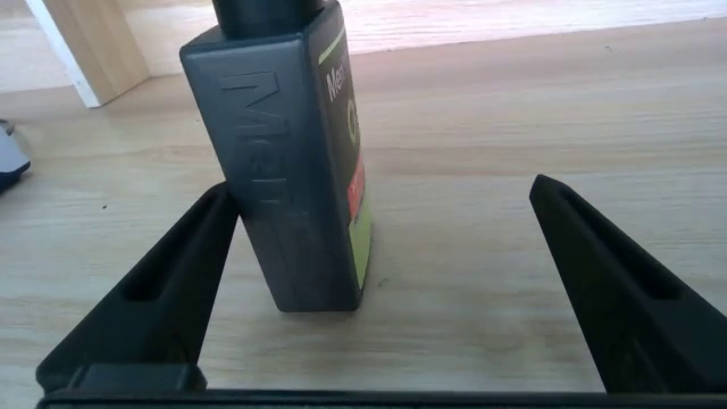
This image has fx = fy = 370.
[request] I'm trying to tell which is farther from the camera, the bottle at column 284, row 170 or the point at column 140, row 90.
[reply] the point at column 140, row 90
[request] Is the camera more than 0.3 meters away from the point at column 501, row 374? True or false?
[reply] false
